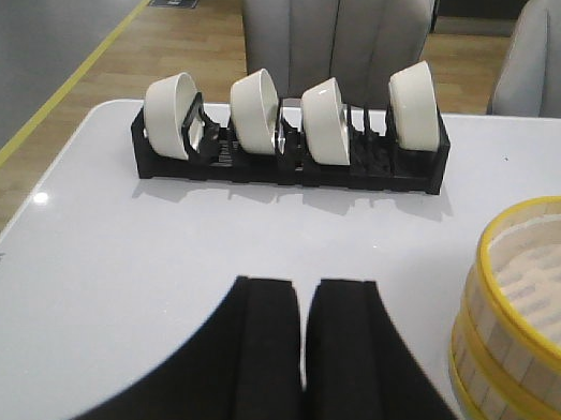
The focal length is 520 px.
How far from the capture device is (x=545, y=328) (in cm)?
39.8

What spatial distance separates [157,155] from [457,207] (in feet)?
1.291

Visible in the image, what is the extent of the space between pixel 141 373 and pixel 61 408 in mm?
66

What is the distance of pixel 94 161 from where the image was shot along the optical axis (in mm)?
729

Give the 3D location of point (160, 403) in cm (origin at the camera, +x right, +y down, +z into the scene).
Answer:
(-1.7, 2.7, 7.5)

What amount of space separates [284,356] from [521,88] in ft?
3.165

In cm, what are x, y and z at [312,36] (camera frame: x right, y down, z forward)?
(8.7, -46.9, 141.4)

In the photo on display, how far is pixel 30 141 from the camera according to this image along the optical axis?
223.0 centimetres

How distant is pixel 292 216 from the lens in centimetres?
64.7

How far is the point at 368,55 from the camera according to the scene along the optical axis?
1.389 meters

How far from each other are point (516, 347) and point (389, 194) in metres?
0.339

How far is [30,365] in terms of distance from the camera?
0.484 metres

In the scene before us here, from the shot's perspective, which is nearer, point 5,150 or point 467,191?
point 467,191

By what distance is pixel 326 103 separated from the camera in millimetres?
637

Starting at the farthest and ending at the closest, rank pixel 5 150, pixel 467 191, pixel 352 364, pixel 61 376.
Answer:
pixel 5 150, pixel 467 191, pixel 61 376, pixel 352 364

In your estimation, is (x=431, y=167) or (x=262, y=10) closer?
(x=431, y=167)

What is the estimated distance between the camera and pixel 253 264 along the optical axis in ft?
1.915

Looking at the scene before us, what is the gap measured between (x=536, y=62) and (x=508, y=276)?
64.6 centimetres

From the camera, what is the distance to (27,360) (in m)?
0.488

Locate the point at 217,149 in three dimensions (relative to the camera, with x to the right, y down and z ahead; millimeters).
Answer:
(-87, -84, 727)

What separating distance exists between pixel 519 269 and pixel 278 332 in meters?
0.410

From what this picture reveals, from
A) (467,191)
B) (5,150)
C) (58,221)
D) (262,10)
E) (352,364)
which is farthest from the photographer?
(5,150)
